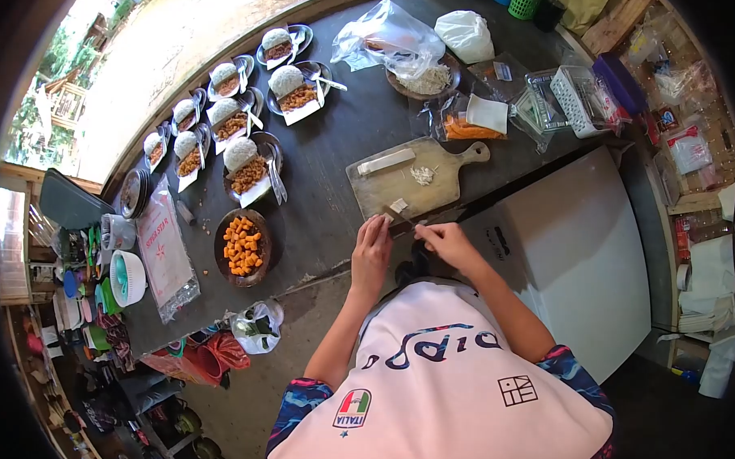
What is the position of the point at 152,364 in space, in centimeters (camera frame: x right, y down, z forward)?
(-141.6, 86.0, 97.6)

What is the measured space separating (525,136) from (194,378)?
2262mm

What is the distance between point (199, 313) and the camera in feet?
1.962

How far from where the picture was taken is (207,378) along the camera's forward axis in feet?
4.342

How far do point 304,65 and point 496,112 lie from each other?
1.729ft

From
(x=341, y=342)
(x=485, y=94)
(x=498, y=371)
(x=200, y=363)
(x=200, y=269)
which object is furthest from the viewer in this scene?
(x=200, y=363)

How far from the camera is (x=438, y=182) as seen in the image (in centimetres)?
50.9

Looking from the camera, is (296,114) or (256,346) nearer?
(296,114)

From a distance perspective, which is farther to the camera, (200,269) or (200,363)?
(200,363)

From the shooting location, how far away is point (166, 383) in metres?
1.555

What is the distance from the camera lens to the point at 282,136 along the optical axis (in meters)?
0.588

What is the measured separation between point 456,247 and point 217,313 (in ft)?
2.094

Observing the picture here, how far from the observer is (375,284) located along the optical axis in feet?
1.550

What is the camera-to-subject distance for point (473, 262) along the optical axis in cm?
40.0

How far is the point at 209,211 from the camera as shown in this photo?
2.001 ft

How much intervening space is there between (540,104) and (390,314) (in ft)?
2.046

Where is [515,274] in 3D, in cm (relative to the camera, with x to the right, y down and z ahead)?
(47.4, 14.3, 69.2)

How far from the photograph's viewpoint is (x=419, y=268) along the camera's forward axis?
1.430 meters

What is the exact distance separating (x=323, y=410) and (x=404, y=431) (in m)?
0.131

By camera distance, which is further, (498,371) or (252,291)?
(252,291)

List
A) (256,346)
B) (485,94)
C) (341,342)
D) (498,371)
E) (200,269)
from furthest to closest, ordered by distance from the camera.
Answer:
(256,346)
(200,269)
(485,94)
(341,342)
(498,371)

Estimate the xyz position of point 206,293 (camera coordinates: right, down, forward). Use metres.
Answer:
(-0.465, 0.179, 0.591)

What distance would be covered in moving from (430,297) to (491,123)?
0.418 m
